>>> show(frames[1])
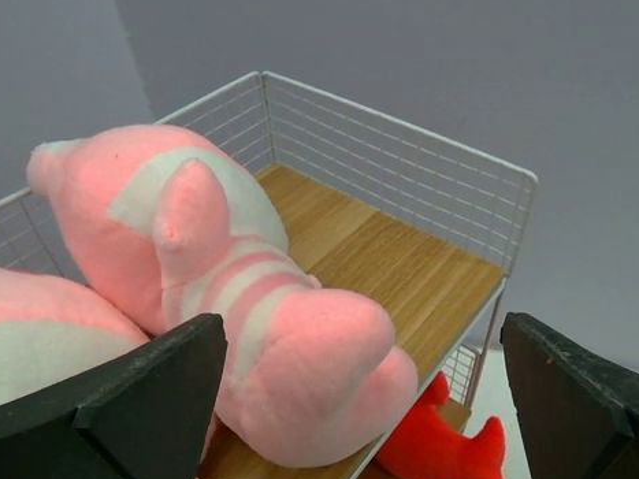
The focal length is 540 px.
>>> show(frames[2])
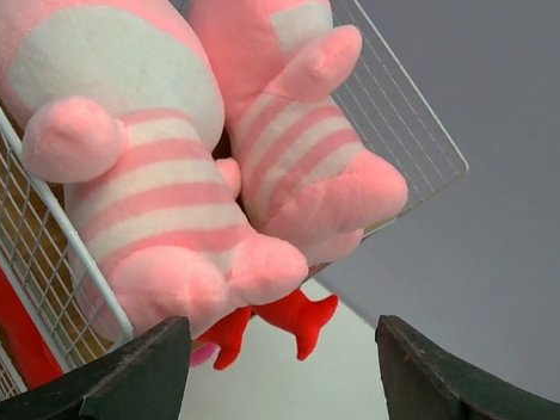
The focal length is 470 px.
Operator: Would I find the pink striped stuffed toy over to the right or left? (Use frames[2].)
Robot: left
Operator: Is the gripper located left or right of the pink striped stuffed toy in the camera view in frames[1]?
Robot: right
